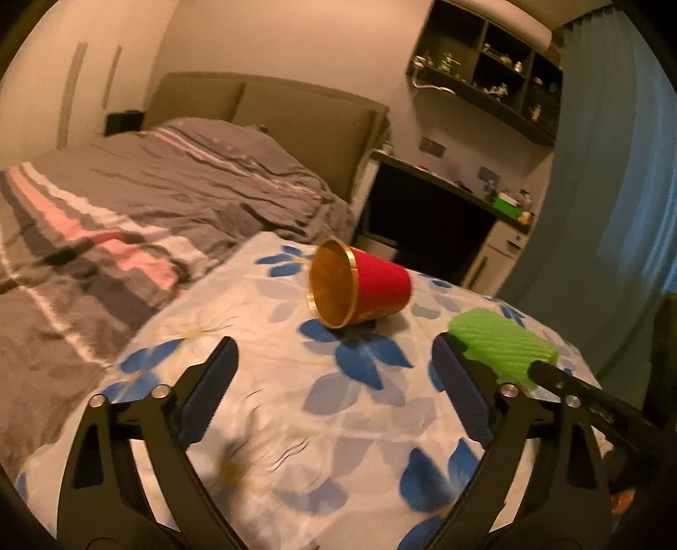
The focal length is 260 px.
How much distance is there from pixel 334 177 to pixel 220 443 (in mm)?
1405

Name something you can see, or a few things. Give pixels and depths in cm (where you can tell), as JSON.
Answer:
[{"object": "floral cloth", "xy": [296, 406], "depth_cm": 14.5}, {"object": "red paper cup", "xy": [372, 287], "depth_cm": 20.4}, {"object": "blue curtain", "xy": [613, 169]}, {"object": "green ribbed foam sleeve", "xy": [503, 347]}, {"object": "grey striped duvet", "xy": [148, 203], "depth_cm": 55.7}]

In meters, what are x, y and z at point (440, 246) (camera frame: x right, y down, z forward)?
(0.613, -0.139, 1.420)

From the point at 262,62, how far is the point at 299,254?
1832 millimetres

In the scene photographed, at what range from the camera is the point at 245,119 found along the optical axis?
4.428ft

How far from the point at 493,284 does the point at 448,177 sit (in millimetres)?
797

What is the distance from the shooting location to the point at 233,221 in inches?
24.75

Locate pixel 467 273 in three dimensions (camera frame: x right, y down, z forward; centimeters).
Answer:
(71.3, 1.8, 126.4)

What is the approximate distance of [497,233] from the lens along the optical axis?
1130 mm

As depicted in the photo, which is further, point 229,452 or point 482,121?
point 482,121

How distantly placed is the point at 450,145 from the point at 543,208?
2.559 feet

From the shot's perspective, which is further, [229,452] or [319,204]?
[319,204]

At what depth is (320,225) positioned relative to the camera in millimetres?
1001

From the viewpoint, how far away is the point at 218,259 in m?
0.505

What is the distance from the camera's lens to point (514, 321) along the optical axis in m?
0.342

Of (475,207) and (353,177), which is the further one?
(353,177)

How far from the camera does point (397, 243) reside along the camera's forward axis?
1.527 m

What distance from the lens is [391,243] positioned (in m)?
1.491
